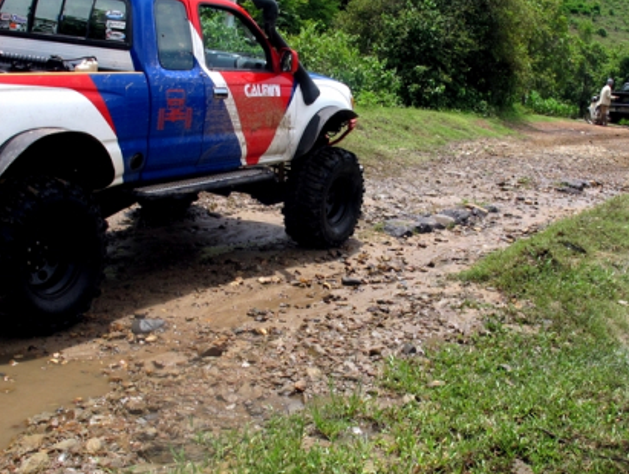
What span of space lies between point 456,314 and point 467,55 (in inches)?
721

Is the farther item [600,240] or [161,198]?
[600,240]

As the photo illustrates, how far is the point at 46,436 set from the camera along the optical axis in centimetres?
419

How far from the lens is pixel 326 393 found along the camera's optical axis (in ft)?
15.6

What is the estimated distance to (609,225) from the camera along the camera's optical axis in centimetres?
907

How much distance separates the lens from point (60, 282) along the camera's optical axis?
562cm

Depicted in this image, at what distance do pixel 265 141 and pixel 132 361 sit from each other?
263 cm

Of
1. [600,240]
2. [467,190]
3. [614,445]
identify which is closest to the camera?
[614,445]

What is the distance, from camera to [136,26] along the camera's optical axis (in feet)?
19.9

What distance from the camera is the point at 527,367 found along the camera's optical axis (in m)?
5.02

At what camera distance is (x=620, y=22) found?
67.4 meters

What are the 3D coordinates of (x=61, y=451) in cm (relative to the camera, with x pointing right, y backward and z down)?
(-110, -402, 94)

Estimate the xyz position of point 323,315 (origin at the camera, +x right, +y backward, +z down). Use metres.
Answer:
(0.06, -6.02, 0.52)

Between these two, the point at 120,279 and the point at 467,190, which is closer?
the point at 120,279

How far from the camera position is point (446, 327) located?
5781mm

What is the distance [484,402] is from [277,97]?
368 centimetres

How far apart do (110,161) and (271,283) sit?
1.59 m

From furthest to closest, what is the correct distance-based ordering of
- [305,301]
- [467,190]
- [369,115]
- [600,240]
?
[369,115] > [467,190] > [600,240] > [305,301]

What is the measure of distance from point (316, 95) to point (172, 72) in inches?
68.6

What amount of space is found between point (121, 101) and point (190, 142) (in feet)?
2.61

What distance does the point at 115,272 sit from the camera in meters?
6.84

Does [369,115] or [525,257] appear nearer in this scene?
[525,257]

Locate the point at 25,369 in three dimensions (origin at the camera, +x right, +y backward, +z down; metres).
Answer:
(-1.57, -5.03, 0.72)
